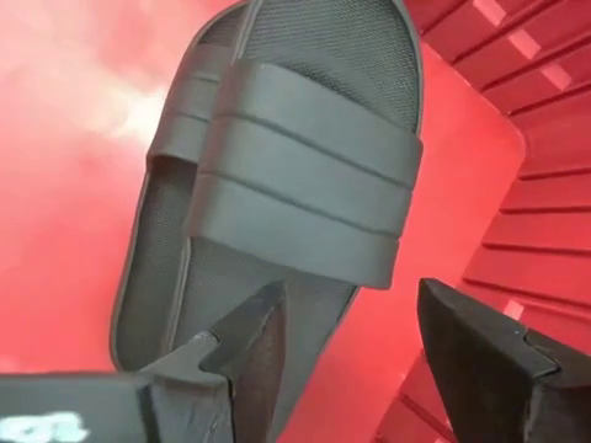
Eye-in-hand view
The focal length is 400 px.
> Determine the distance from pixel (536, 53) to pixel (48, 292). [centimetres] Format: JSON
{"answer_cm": 32.5}
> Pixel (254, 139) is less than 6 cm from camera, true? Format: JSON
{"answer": false}
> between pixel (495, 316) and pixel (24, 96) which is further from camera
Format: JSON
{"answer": "pixel (24, 96)"}
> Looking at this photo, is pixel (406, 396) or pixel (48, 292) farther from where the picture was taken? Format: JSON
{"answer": "pixel (406, 396)"}
